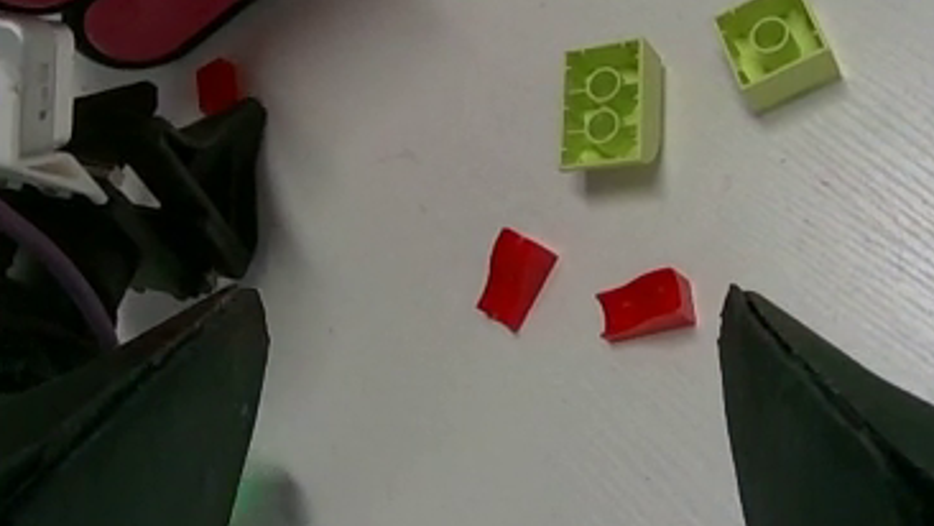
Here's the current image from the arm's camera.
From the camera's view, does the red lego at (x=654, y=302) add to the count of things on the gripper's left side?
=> No
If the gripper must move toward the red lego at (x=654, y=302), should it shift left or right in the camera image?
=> Right
